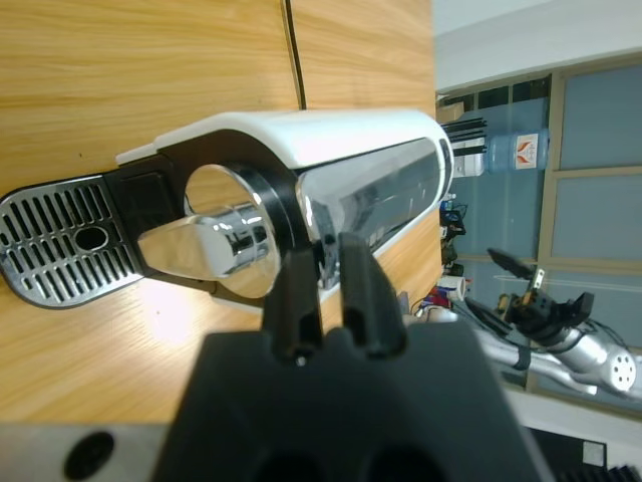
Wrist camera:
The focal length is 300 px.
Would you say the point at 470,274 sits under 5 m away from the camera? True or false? true
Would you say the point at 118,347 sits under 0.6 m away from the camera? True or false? true
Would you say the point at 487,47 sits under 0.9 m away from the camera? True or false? false
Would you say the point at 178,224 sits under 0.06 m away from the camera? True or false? false
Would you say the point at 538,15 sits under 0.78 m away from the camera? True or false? false
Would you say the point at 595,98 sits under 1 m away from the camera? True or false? false
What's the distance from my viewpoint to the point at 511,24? around 1.94 m
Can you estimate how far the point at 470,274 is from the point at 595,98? around 1.67 m
